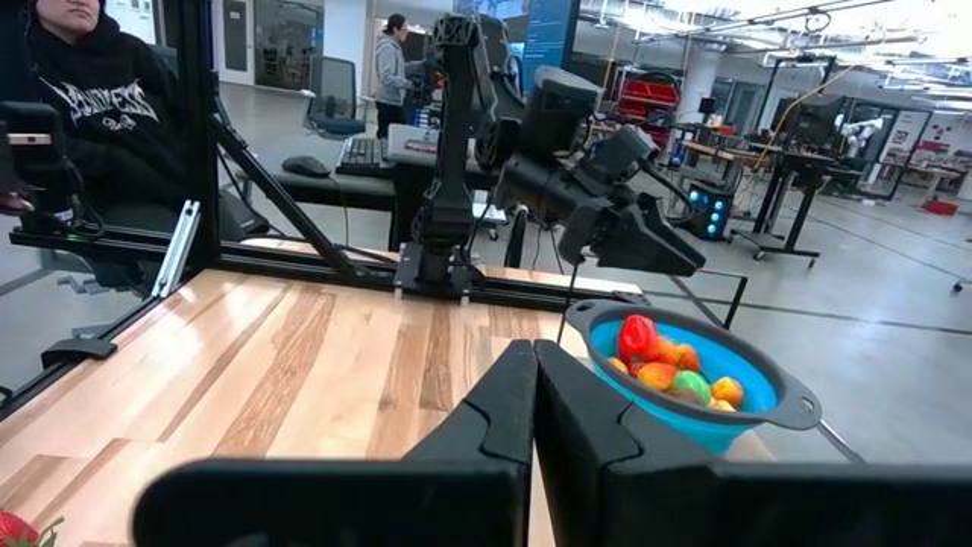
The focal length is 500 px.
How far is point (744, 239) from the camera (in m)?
4.685
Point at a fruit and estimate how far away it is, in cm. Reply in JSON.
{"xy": [726, 388], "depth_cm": 48.5}
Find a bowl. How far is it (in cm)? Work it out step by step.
Location: (781, 403)
Endpoints: (574, 305), (784, 428)
Size in pixels = √((784 - 574)² + (428 - 305)²) = 243 px
Real size ≈ 22.7 cm
Distance from the camera = focal length × real size / size in pixels = 500 × 22.7 / 243 = 46.7 cm
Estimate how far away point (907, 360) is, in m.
2.929
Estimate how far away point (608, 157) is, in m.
0.453
